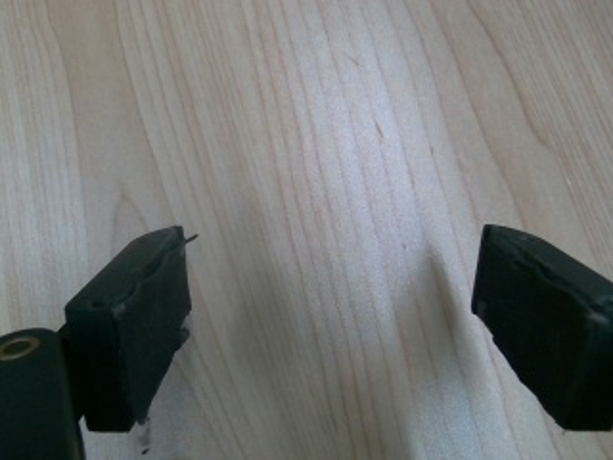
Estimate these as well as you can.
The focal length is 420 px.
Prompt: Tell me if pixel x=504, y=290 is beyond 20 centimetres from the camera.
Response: no

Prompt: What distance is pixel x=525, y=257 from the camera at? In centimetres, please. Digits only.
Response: 7.9

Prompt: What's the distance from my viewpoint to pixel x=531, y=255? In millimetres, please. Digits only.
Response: 78

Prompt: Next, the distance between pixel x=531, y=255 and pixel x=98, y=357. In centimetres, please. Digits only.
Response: 7.8

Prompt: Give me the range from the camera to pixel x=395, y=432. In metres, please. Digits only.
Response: 0.113

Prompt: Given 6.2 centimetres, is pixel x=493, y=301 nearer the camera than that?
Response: no

